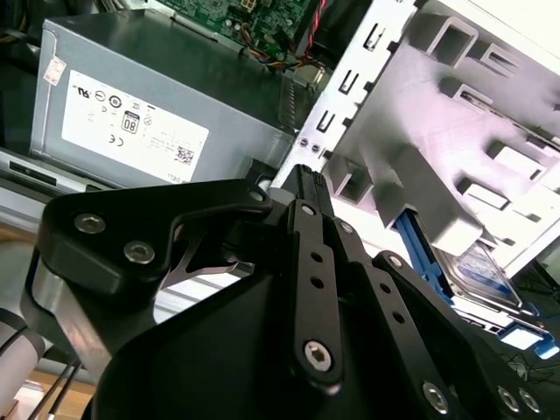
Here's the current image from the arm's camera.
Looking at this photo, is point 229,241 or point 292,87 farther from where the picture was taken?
point 292,87
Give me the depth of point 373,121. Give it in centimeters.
34.4 cm
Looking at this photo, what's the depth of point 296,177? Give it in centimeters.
15.2 cm
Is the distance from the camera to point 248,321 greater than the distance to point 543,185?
no
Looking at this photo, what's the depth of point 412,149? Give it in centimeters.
35.1 cm
